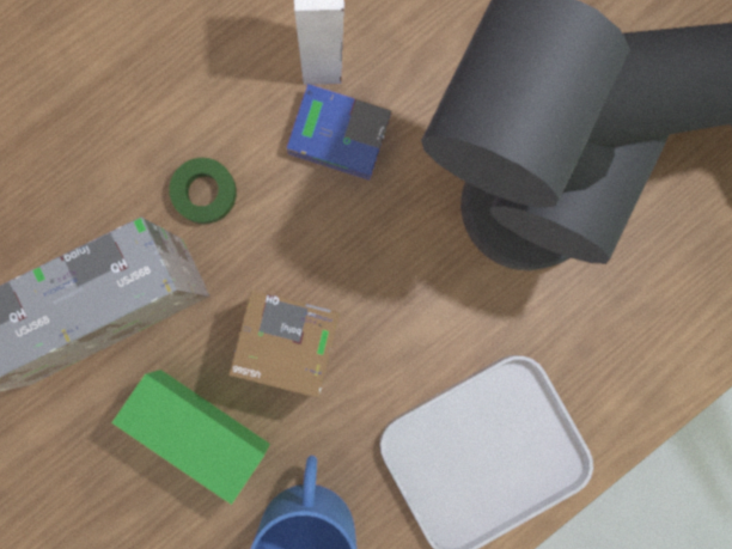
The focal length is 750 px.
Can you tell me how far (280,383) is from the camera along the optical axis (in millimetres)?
645

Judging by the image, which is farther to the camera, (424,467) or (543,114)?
(424,467)

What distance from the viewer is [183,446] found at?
2.179ft

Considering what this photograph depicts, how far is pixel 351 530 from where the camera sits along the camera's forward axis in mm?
653

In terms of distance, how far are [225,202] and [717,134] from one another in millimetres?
493

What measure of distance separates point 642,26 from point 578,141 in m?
0.367

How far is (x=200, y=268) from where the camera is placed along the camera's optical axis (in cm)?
73.4

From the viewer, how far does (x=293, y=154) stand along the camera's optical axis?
73.7 centimetres

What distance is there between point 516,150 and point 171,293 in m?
0.285

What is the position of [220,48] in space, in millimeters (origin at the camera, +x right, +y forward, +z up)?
(-145, 748, 226)

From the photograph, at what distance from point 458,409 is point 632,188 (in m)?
0.283

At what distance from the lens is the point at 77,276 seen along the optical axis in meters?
0.569

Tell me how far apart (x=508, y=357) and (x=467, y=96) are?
0.330 meters

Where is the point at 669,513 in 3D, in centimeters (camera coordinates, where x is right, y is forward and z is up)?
(54.6, 137.9, -43.1)

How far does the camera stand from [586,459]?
2.385 feet

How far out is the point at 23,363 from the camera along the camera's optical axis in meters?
0.563

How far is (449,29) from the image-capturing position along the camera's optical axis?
29.90 inches

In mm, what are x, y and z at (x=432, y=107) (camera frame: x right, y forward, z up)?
(66, 754, 167)

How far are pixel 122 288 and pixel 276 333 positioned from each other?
140mm
